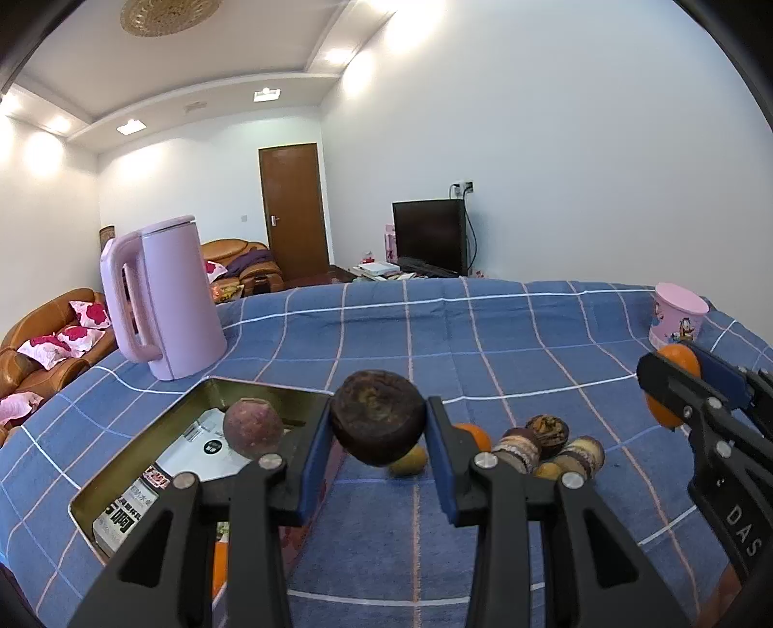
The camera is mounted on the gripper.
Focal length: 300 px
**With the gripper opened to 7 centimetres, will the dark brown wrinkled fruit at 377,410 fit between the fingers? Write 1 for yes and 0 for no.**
1

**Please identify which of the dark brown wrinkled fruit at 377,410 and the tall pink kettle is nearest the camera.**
The dark brown wrinkled fruit.

